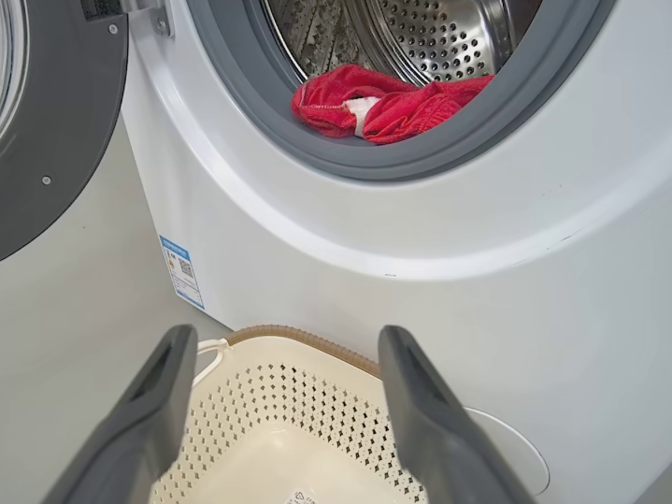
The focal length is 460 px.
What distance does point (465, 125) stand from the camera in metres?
0.32

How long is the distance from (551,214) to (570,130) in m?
0.05

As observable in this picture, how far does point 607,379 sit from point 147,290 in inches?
26.34

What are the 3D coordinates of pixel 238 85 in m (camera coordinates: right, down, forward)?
(-0.091, -0.152, 0.427)

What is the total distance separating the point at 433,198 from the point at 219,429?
0.33 m

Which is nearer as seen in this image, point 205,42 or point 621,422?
point 621,422

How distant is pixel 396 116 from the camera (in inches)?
14.90

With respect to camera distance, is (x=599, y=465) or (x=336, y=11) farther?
(x=336, y=11)

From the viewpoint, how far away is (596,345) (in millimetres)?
315

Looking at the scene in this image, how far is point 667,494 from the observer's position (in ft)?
1.60

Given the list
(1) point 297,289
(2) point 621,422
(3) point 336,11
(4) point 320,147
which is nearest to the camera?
(2) point 621,422

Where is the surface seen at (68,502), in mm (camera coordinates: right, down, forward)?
(-38, 35, 57)

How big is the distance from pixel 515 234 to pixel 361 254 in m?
0.14

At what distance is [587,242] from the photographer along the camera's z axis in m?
0.29

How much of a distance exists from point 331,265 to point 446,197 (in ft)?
0.41

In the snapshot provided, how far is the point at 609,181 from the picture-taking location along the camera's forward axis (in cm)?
28.1

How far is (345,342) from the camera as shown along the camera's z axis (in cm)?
48.0

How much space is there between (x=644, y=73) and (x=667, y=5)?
3.0cm

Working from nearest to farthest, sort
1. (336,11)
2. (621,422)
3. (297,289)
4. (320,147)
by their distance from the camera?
(621,422) < (320,147) < (297,289) < (336,11)

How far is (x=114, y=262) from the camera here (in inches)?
32.43

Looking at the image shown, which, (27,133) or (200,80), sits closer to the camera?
(27,133)

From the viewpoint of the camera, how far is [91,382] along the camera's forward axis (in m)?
0.58

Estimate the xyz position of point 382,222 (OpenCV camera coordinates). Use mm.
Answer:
(37, -25, 399)
